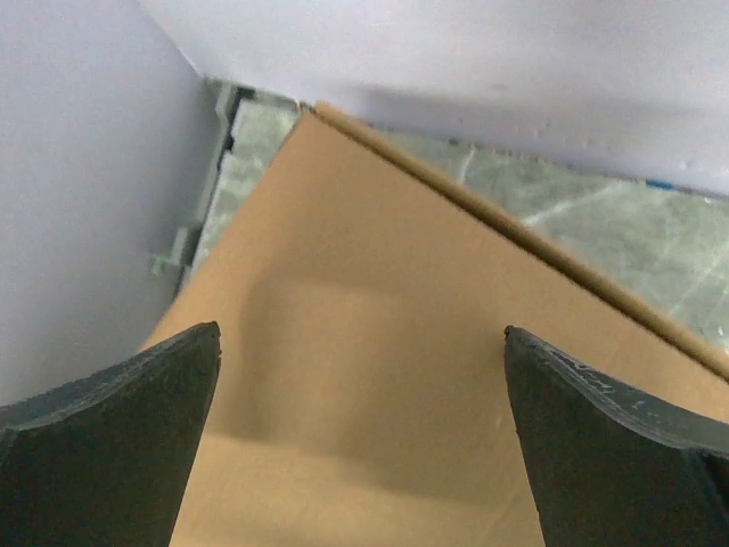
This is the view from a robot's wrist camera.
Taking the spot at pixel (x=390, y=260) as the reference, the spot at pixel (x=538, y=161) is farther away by 5.6 cm.
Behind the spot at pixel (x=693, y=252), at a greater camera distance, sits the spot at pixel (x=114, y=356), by 4.6 cm.
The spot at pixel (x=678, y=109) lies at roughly 16.3 cm from the camera.
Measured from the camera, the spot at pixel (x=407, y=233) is 15.8 cm away.
